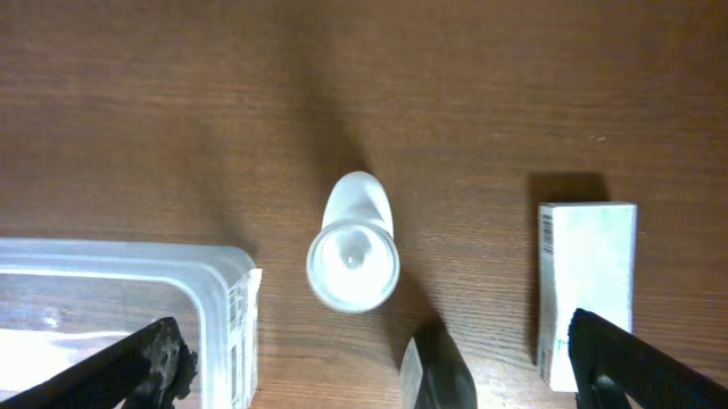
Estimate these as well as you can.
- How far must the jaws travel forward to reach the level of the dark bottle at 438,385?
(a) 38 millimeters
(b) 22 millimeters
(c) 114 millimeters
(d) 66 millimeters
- (d) 66 millimeters
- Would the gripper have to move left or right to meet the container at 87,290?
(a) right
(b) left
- (b) left
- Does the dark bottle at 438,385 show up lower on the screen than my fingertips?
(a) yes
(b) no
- (a) yes
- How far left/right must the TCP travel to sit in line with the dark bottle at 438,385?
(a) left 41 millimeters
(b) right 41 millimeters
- (b) right 41 millimeters
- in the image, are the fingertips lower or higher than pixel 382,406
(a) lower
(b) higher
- (b) higher
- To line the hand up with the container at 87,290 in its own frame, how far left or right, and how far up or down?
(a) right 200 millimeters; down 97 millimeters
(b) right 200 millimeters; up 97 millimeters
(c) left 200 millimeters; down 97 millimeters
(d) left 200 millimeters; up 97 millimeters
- (c) left 200 millimeters; down 97 millimeters
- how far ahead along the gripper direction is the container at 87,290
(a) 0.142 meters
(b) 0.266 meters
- (a) 0.142 meters
